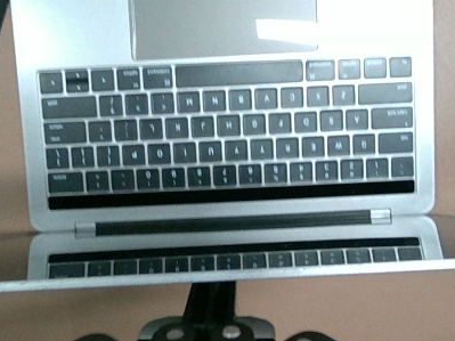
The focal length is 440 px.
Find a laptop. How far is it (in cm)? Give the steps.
Location: (228, 88)
Endpoints: (21, 114), (433, 96)
Size in the image = √((433 - 21)² + (114 - 96)²) = 412 px
True size ≈ 30.1 cm
Distance = focal length × true size / size in the image = 440 × 30.1 / 412 = 32.1 cm
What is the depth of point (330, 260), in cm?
30.8
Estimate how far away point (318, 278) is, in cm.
34.0
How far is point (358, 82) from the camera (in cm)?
32.3
